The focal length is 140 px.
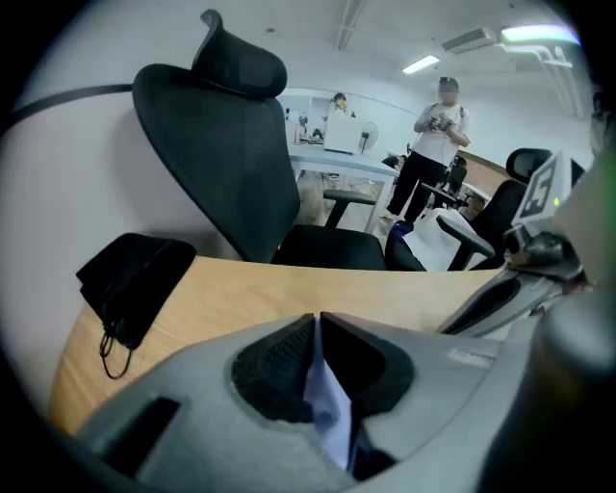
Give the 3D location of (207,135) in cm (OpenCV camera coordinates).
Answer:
(-19.1, -19.9, 19.1)

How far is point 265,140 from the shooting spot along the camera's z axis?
0.35 meters

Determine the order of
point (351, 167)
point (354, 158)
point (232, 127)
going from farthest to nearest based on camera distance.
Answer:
1. point (354, 158)
2. point (351, 167)
3. point (232, 127)

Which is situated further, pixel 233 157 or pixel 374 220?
pixel 374 220

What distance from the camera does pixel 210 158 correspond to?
0.21 metres

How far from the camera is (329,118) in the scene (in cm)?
88.4

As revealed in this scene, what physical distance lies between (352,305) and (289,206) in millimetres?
432

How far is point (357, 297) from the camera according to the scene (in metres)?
0.15

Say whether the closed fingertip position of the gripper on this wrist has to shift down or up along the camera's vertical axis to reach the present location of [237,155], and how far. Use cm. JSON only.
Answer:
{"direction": "up", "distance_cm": 24.8}

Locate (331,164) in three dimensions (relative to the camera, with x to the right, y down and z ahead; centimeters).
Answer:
(10.5, -43.9, 72.8)

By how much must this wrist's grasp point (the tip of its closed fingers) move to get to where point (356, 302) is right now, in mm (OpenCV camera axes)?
(39, 9, 35)

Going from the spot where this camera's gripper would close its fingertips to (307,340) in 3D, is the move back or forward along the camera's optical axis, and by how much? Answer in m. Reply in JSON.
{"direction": "back", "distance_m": 0.020}

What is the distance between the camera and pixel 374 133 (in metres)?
3.01

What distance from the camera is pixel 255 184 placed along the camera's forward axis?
12.91 inches

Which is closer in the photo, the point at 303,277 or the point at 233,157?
the point at 303,277

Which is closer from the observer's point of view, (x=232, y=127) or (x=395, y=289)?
(x=395, y=289)

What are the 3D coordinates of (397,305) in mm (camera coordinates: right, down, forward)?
(94, 68, 140)

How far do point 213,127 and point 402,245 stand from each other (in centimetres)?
81.0

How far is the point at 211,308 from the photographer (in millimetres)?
124

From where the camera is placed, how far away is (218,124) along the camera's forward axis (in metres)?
0.21

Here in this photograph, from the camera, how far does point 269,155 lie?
1.235 ft

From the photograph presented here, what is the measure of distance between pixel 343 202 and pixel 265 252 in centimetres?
45.3

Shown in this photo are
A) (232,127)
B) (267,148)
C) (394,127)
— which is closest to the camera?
(232,127)

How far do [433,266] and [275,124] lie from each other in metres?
0.83

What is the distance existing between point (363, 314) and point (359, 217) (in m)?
1.84

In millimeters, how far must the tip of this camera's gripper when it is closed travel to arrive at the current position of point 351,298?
52

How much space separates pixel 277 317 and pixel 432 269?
68.6cm
